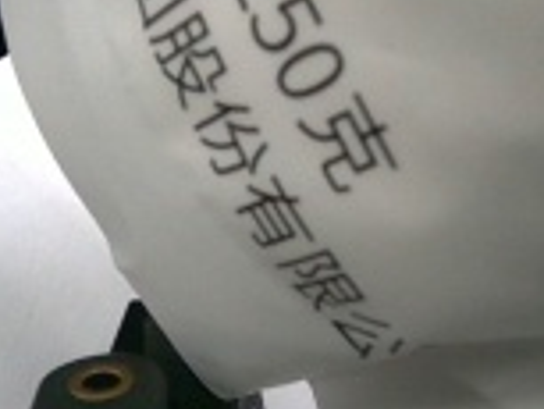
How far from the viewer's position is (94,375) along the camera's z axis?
0.077m

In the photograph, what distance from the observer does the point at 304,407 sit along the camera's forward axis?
17.2cm

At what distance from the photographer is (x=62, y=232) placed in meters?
0.249

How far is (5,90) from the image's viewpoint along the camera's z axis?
0.338 m

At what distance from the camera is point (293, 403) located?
173 mm
